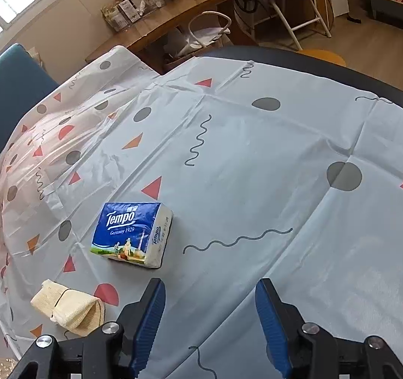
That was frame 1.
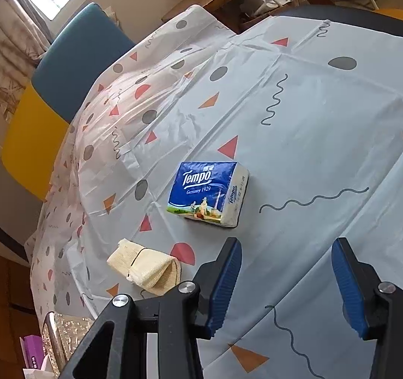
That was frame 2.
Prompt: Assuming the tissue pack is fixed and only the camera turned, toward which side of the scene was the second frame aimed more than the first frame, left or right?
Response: left

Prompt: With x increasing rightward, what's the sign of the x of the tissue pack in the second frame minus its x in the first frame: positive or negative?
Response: positive

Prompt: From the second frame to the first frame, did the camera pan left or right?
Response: right

